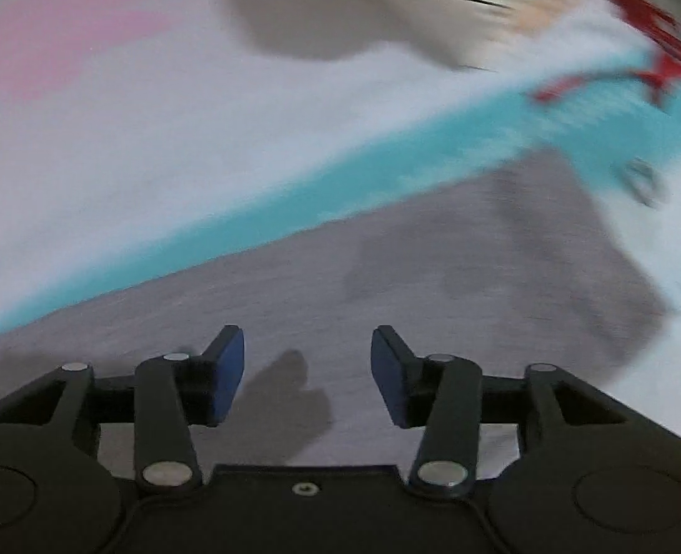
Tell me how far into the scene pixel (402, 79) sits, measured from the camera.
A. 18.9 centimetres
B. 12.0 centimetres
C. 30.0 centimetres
C. 30.0 centimetres
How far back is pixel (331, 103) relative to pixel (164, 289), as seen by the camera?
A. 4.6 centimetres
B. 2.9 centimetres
A. 4.6 centimetres
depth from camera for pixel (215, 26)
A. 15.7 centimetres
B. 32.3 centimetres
B. 32.3 centimetres
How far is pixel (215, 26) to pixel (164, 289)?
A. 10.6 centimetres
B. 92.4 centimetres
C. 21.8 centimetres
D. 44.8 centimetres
C. 21.8 centimetres
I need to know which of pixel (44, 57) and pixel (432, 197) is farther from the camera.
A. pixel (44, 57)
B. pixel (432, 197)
A. pixel (44, 57)
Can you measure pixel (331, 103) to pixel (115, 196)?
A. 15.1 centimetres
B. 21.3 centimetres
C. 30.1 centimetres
A. 15.1 centimetres
